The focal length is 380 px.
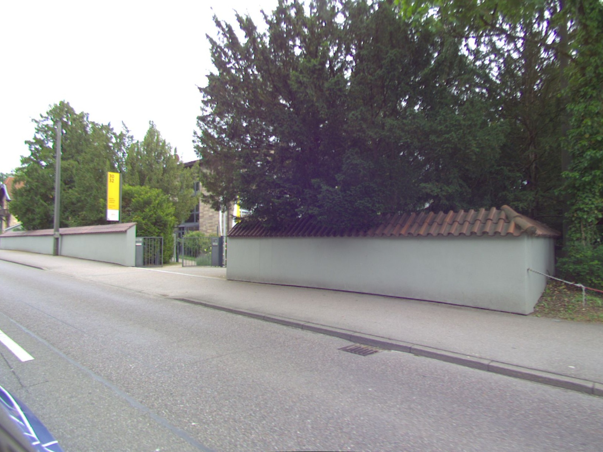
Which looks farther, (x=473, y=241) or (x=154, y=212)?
(x=154, y=212)

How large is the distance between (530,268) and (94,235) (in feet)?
73.2

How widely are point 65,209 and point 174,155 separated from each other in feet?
45.4

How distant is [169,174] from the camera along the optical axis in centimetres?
2600

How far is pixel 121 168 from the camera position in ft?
85.4

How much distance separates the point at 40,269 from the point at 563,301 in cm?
2074

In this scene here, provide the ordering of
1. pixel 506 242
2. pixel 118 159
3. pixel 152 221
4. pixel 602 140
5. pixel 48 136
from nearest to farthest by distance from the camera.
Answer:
pixel 506 242 < pixel 602 140 < pixel 152 221 < pixel 118 159 < pixel 48 136

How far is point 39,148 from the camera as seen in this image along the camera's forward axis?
35.7 meters

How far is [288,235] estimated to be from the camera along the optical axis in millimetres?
11036

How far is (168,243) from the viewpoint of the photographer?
2356 cm

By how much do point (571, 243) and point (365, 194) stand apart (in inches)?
223

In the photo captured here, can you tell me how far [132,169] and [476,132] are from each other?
22.9m

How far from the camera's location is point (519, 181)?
32.9 ft

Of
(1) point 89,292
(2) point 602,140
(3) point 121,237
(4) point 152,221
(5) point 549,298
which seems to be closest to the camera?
(5) point 549,298

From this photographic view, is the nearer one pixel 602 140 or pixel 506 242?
pixel 506 242

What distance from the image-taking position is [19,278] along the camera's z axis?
14515 millimetres

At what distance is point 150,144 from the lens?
82.7ft

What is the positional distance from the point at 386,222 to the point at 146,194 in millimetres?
17504

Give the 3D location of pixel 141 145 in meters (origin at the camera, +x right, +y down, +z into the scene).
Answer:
(-11.02, -5.42, 26.37)

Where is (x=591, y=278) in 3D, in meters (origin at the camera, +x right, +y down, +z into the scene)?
(6.74, 1.18, 8.47)

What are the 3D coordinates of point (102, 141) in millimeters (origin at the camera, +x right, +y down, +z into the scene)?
(-13790, -5674, 26685)

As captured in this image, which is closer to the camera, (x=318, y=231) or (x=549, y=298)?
(x=549, y=298)

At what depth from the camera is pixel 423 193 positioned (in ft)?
25.4
